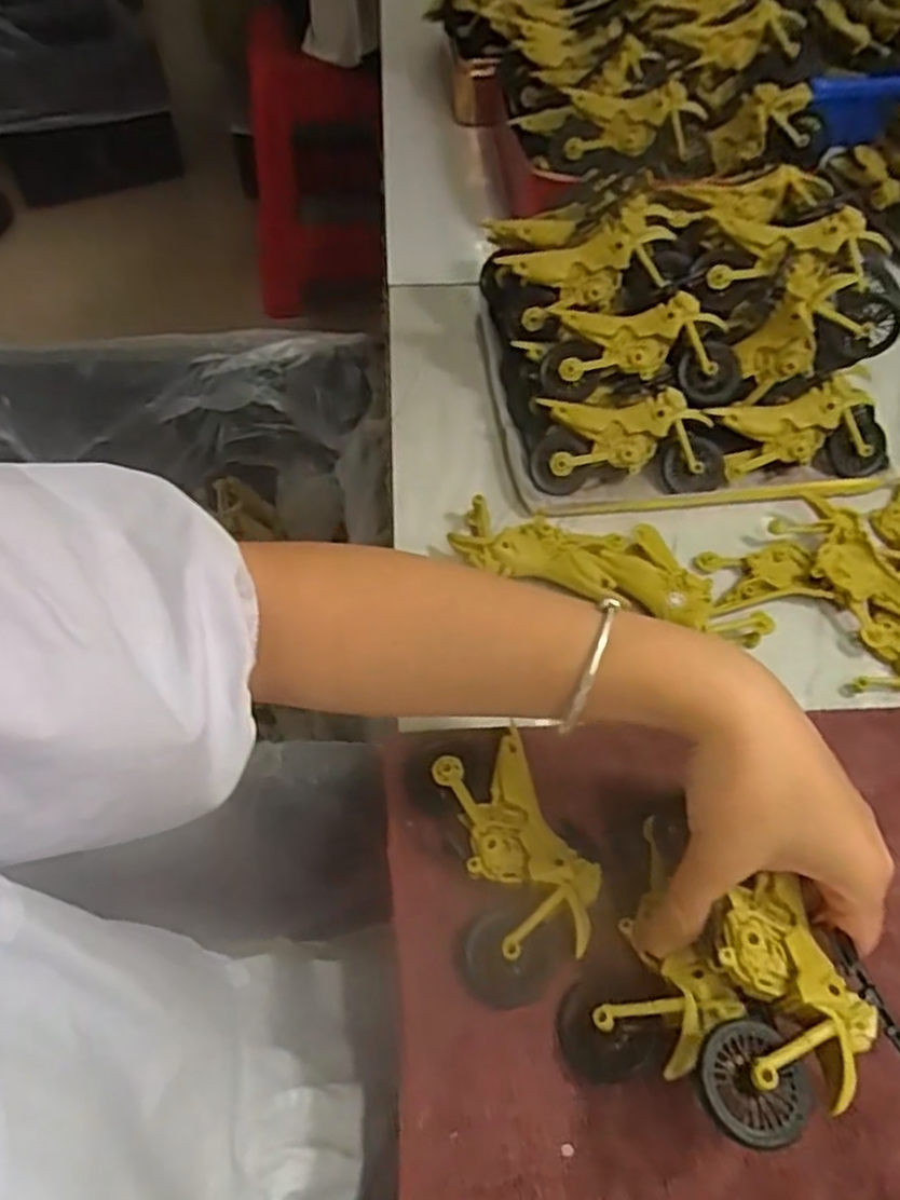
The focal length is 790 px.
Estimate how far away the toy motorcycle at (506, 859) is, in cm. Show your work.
Opposite edges: (500, 738), (539, 972)
True size: about 10.5 cm
Size in the image = sqrt((539 - 500)^2 + (972 - 738)^2) = 237 px
Distance = focal length * true size / size in the image = 790 * 10.5 / 237 = 35.0 cm
